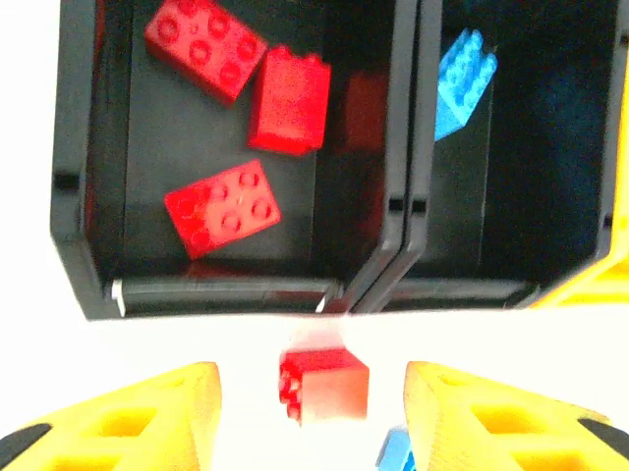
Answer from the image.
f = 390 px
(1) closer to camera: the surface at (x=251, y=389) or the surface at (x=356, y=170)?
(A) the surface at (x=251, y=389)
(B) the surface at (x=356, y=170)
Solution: (B)
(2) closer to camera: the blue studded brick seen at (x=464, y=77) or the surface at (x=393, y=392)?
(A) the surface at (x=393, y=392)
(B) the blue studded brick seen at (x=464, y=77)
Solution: (B)
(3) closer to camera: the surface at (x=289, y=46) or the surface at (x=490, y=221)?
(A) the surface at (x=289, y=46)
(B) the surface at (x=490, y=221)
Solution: (A)
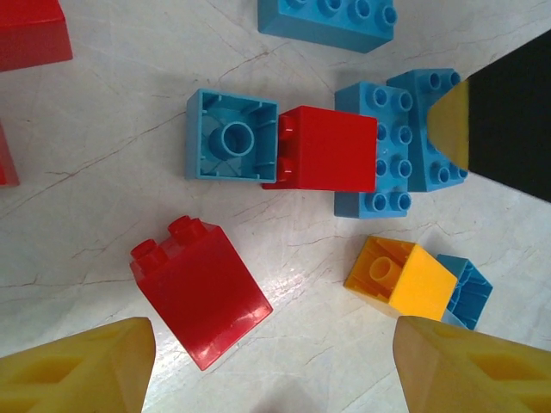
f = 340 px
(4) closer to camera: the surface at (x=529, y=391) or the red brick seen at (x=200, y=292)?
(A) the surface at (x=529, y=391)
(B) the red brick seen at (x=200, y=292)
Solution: (A)
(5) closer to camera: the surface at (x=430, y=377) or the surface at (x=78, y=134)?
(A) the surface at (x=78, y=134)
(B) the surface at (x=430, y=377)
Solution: (B)
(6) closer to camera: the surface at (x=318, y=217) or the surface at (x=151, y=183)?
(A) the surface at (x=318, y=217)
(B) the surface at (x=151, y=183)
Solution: (B)
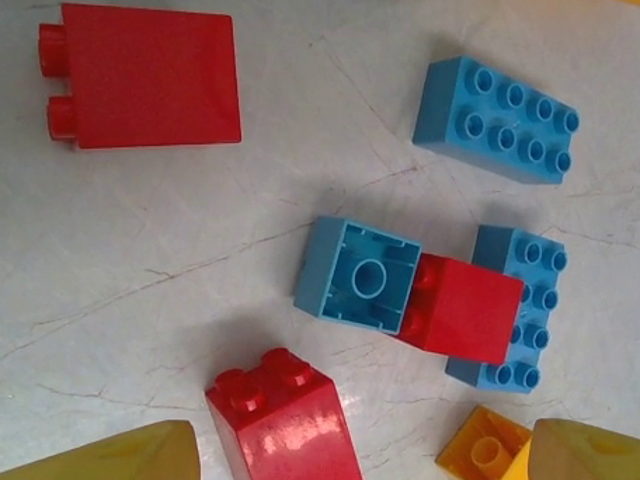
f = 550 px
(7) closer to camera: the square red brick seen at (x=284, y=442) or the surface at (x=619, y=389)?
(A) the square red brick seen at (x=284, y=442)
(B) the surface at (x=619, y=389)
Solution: (A)
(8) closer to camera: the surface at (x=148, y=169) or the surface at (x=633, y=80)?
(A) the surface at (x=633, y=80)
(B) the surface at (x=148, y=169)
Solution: (B)
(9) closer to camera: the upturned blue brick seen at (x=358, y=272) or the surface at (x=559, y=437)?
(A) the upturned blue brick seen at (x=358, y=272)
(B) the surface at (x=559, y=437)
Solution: (B)
